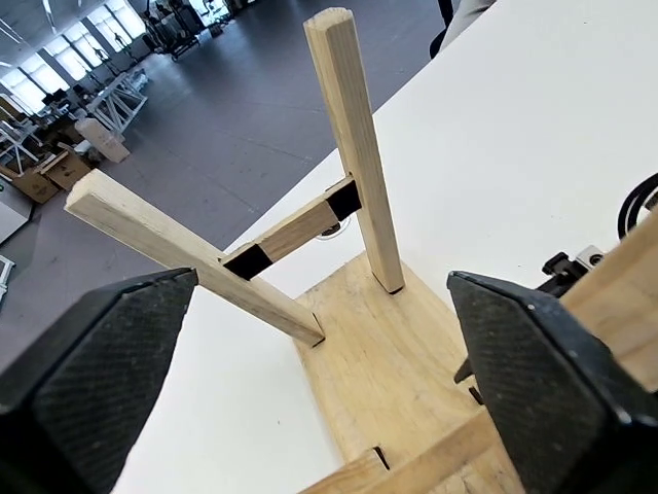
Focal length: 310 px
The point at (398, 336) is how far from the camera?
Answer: approx. 28.1 centimeters
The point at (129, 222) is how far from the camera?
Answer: approx. 15.3 centimeters
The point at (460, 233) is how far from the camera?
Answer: approx. 32.9 centimeters
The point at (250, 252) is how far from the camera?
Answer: approx. 22.3 centimeters
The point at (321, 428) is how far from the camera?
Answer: approx. 26.7 centimeters
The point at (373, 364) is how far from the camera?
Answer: approx. 27.4 centimeters
